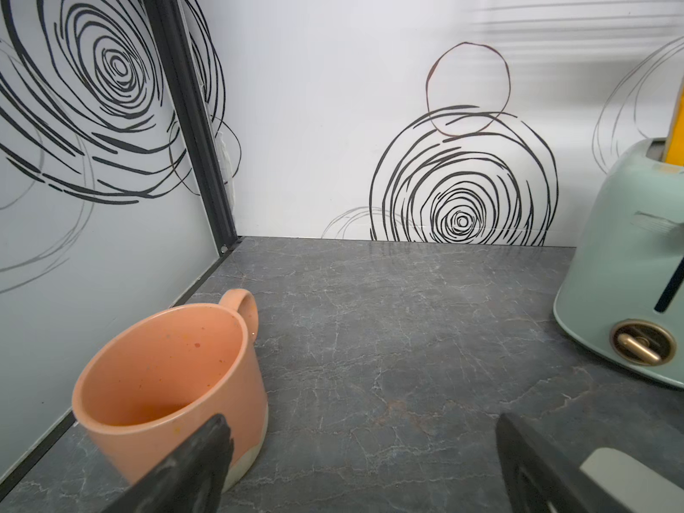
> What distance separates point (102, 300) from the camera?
334mm.
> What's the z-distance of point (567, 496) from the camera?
59mm.
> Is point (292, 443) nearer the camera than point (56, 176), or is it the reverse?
Point (292, 443).
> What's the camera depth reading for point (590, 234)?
237mm.
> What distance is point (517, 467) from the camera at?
78mm.
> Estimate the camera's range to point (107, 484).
207mm.
